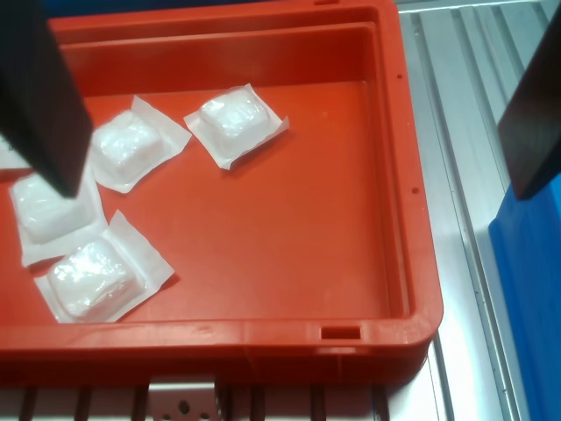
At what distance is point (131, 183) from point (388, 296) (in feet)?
0.763

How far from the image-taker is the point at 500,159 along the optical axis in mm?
440

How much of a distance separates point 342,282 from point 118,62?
284 mm

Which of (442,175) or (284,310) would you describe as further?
(442,175)

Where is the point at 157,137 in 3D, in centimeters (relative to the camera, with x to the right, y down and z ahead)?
(-10.6, -5.8, 46.0)

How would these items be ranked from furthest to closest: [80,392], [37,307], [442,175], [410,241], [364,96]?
[364,96], [442,175], [37,307], [80,392], [410,241]

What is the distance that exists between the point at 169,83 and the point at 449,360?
34.2 centimetres

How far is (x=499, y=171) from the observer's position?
1.425 ft

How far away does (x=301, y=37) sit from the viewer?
46.1 cm

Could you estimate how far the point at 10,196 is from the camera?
46.5 cm

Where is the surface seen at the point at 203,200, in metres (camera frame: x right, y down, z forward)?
(-0.064, -0.004, 0.443)

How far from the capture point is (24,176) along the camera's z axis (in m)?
0.468

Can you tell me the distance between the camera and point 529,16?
530mm

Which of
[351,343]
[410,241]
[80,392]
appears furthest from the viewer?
[80,392]

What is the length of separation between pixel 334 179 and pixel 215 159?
104 mm

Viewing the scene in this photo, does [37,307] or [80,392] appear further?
[37,307]

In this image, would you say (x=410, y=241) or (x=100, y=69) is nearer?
(x=410, y=241)

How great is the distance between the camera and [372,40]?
43.9 centimetres

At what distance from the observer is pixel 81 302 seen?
0.376 m

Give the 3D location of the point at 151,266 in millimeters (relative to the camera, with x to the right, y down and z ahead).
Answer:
(-98, 46, 405)

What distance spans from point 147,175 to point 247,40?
146 mm

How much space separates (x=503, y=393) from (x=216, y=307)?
7.85 inches

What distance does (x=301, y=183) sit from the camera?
44.4 centimetres
